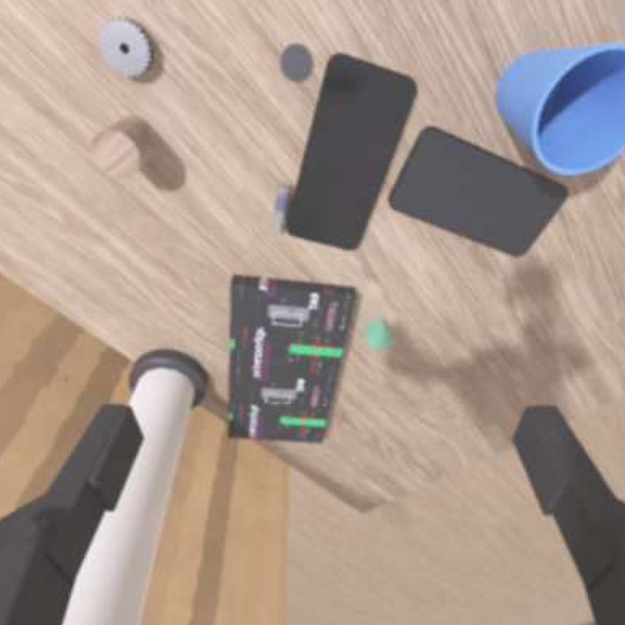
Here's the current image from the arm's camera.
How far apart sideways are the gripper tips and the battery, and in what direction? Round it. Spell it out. Four centimetres left
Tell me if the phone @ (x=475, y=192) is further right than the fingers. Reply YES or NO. YES
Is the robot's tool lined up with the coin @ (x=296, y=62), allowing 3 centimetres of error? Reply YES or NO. NO
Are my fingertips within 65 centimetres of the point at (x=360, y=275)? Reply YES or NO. YES
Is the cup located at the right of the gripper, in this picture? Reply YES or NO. YES
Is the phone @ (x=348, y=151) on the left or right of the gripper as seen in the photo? Right
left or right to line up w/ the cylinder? Left
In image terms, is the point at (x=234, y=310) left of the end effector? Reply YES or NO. YES
